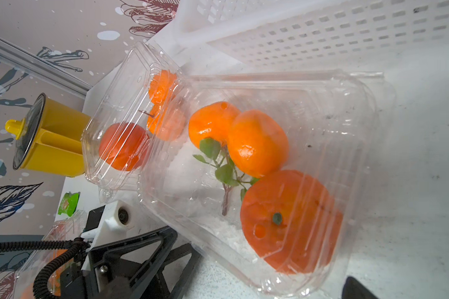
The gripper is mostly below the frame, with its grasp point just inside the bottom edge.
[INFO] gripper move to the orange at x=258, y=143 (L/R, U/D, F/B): right: 1.8 cm, up: 2.8 cm, forward: 9.6 cm
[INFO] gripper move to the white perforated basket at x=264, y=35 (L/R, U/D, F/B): right: 2.5 cm, up: 10.1 cm, forward: 15.6 cm
